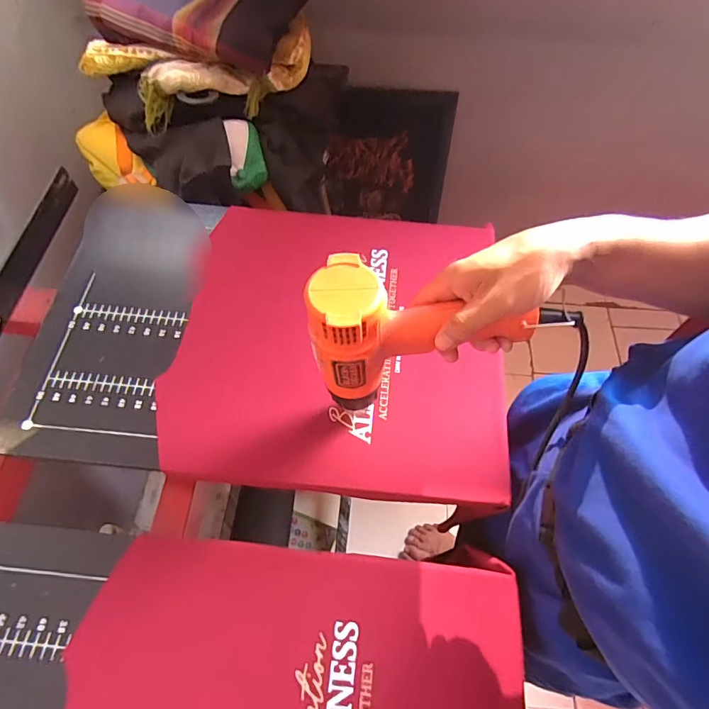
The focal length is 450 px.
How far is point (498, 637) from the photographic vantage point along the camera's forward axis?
0.436m

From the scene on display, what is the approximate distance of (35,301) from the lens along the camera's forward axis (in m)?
0.632

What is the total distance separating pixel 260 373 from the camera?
0.568 m

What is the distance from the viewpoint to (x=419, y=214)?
1493 mm

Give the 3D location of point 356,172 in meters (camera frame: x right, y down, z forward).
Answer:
(0.007, -0.544, 1.344)

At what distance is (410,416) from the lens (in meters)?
0.541

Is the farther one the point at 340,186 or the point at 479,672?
the point at 340,186

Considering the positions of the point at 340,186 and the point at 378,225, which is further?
the point at 340,186

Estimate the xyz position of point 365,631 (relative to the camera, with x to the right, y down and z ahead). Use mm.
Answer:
(11, 268, 435)

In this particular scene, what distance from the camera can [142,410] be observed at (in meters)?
0.538

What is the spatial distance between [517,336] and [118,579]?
0.455 metres

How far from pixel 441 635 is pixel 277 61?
0.812m

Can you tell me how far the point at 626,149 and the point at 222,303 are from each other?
1.456m

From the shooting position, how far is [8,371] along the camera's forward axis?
2.371 feet

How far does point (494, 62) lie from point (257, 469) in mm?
1157

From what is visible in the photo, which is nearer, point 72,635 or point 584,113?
point 72,635

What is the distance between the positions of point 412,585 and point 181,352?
0.385 meters

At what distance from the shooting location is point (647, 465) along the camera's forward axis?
11.25 inches

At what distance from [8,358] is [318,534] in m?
0.931

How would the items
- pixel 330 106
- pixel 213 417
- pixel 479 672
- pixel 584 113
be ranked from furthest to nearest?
1. pixel 584 113
2. pixel 330 106
3. pixel 213 417
4. pixel 479 672

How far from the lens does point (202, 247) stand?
66.8 centimetres

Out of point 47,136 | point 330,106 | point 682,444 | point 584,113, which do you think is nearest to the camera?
point 682,444

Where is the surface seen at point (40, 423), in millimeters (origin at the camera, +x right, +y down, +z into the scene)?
(-372, 82, 533)
